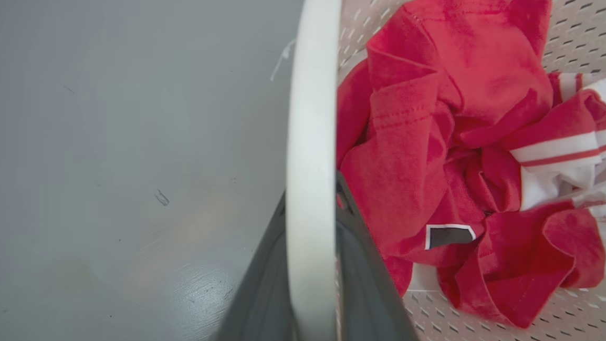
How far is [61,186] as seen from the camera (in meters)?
0.201

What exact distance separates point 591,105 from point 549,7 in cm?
5.4

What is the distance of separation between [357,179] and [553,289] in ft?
0.431

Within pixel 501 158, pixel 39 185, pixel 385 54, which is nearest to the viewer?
pixel 385 54

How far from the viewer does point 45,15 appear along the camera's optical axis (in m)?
0.203

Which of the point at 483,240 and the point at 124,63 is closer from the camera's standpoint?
the point at 483,240

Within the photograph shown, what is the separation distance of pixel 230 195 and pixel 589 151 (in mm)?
224

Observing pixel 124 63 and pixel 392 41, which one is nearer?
pixel 392 41

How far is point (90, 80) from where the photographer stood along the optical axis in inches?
8.10

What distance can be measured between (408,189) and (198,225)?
0.171 metres

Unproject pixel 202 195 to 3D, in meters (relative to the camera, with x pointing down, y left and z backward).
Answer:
(0.020, 0.083, -0.213)

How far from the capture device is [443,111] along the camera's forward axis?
114mm

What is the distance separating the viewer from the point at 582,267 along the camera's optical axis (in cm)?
14.8

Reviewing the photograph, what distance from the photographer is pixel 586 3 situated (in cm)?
12.5

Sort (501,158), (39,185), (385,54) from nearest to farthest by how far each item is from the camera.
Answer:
(385,54), (501,158), (39,185)

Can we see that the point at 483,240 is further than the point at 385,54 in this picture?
Yes

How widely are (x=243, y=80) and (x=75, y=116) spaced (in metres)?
0.139

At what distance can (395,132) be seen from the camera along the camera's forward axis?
105 mm

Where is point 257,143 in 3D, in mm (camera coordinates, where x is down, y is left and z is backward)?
(-23, 38, -219)

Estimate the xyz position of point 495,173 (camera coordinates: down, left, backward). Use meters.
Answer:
(0.002, -0.113, -0.146)

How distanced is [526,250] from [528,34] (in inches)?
4.82

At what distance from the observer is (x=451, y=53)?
115 millimetres

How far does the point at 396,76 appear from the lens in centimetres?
10.8
